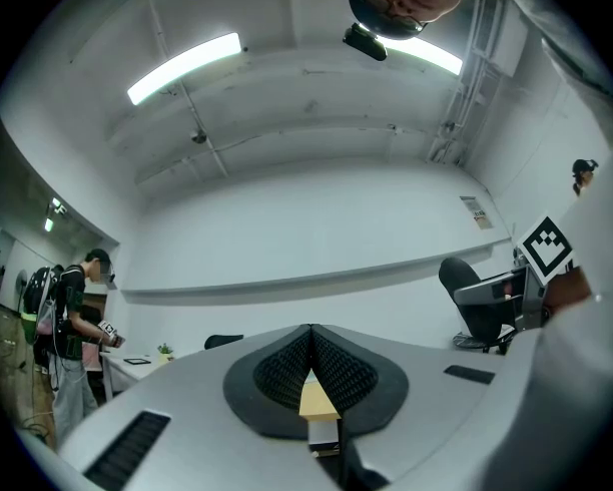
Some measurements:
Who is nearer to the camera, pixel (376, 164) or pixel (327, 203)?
That would be pixel (327, 203).
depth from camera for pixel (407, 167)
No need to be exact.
I'd estimate 1.8 metres.
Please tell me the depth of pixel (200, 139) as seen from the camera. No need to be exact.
Approximately 1.3 metres.
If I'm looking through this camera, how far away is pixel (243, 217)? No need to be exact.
Depth: 1.5 metres.
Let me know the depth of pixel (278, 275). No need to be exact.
The depth is 1.2 metres.
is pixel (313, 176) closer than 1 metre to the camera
no
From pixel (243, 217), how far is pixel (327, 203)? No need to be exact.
It's about 0.9 metres.
